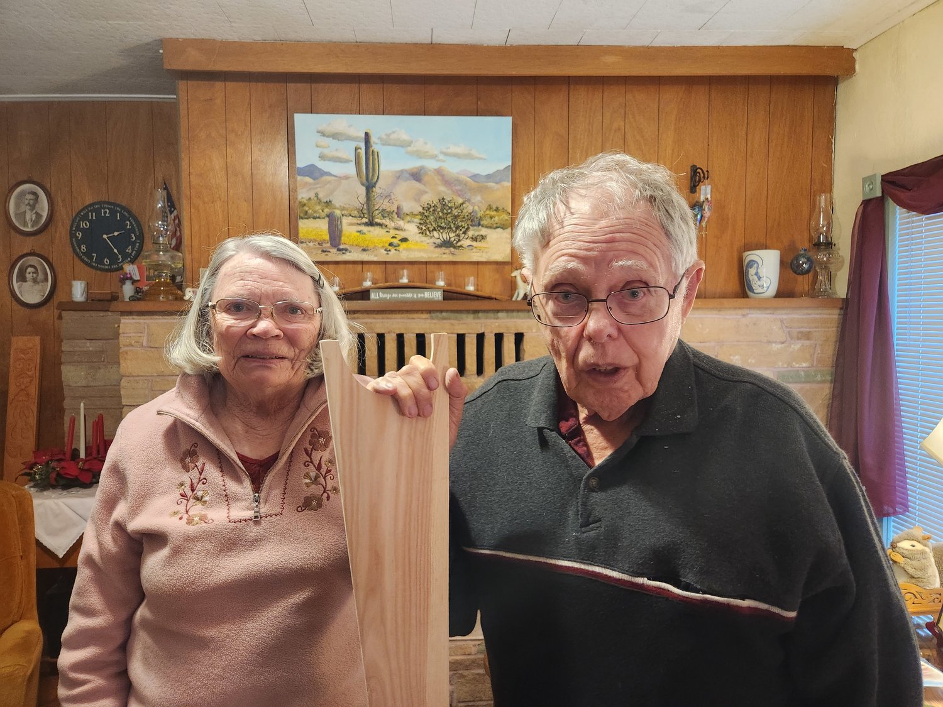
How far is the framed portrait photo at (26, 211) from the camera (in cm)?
316.4
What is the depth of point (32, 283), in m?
3.17
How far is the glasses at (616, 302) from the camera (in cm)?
64.3
